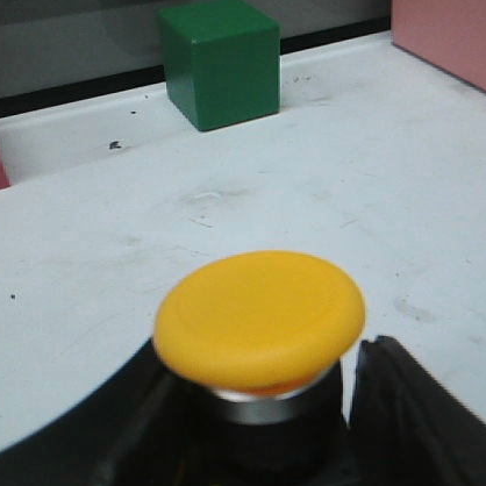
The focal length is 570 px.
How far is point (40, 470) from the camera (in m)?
0.068
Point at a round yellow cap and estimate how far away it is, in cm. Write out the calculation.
Location: (258, 321)
Edge pixels: (156, 322), (363, 322)
Size in pixels = 363 - 156 = 207 px
Real size ~ 3.6 cm
Depth = focal length * real size / size in pixels = 570 * 3.6 / 207 = 9.9 cm
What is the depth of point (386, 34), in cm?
40.3
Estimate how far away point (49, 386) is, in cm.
18.1
